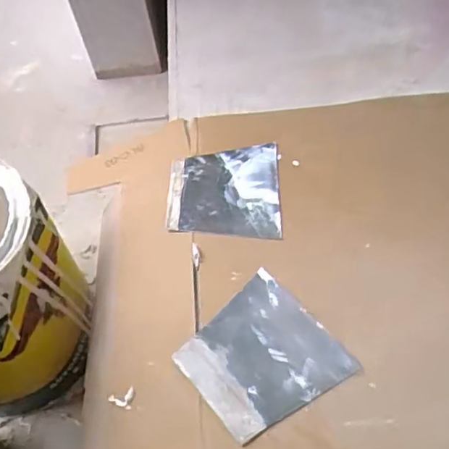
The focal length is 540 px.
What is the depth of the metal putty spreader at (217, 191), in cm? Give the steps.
Edges: (168, 191), (279, 191)
Physical span ≈ 10.0 cm
Span in pixels = 279 - 168 = 111 px
Depth = focal length · physical span / span in pixels = 540 · 10.0 / 111 = 48.6 cm
